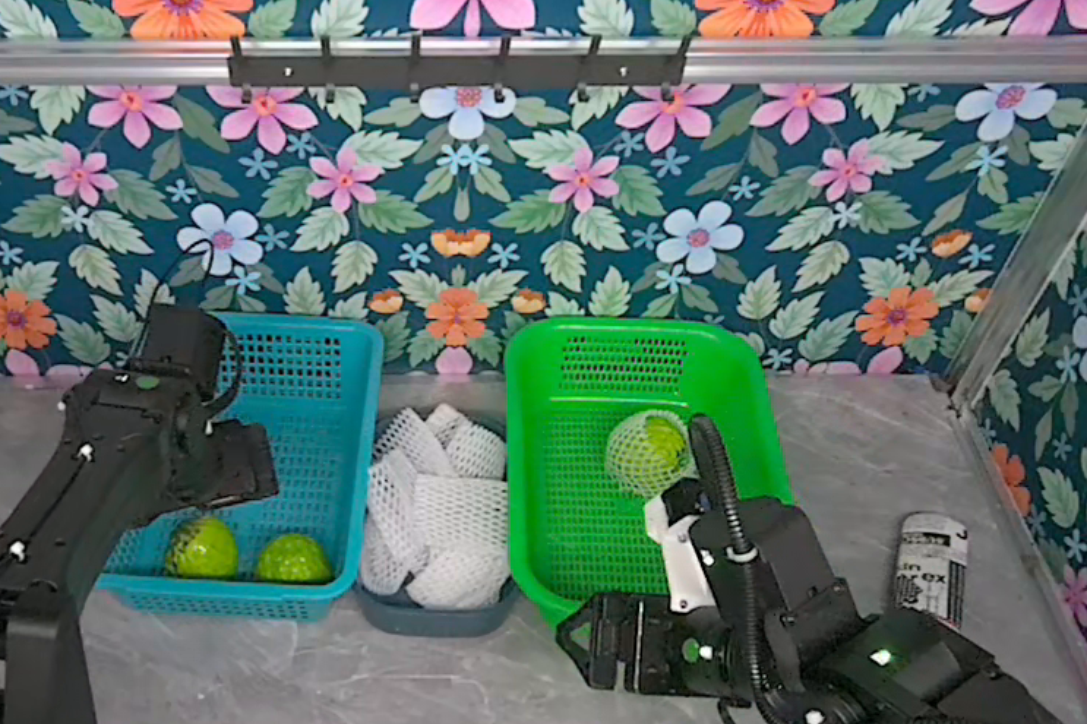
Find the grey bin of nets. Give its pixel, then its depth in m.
(385, 615), 1.011 m
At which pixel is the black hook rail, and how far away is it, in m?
(414, 68), 0.935 m
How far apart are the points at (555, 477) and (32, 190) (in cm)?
60.4
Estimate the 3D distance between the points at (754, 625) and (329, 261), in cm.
68.2
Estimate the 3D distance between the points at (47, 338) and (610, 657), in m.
0.79
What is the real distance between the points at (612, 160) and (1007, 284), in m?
0.47
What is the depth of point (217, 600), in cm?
99.2
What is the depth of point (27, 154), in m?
1.03
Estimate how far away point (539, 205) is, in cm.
109.4
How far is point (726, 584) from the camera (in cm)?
61.4
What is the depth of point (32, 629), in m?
0.53
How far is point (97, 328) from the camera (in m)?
1.21
